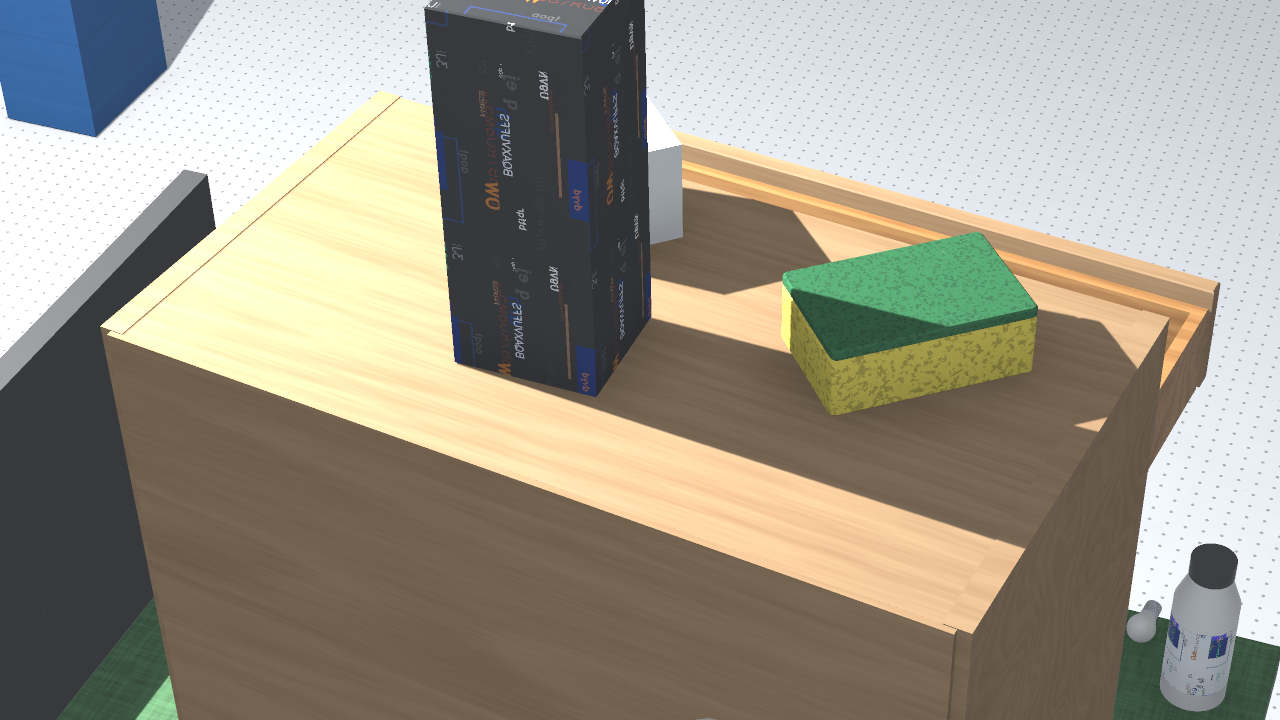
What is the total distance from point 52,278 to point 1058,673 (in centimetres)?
220.4

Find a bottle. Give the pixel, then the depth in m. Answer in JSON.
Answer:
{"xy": [1202, 630], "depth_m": 1.570}

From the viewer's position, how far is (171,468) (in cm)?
125.2

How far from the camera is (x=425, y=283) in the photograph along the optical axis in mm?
1243

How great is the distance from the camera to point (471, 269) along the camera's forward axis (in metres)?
1.149

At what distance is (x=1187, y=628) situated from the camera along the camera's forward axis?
1576 mm

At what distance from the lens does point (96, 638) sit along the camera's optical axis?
179.1cm

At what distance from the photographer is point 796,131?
11.195ft

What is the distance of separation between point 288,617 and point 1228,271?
209.5cm

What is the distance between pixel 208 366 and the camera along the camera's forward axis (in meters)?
1.192

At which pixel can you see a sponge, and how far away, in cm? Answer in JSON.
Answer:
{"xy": [907, 322], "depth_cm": 114.2}

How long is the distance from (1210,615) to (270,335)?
2.236 feet

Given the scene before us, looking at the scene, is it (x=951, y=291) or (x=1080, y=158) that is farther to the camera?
(x=1080, y=158)

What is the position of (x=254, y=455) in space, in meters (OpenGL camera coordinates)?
(-0.193, -0.048, -1.210)

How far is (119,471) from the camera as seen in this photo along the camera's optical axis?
177.0cm

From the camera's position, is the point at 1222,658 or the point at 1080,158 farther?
the point at 1080,158

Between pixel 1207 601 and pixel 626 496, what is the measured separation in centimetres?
59.4

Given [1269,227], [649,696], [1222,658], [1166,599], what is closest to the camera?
[649,696]

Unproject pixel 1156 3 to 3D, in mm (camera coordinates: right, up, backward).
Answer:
(787, 543, -3675)
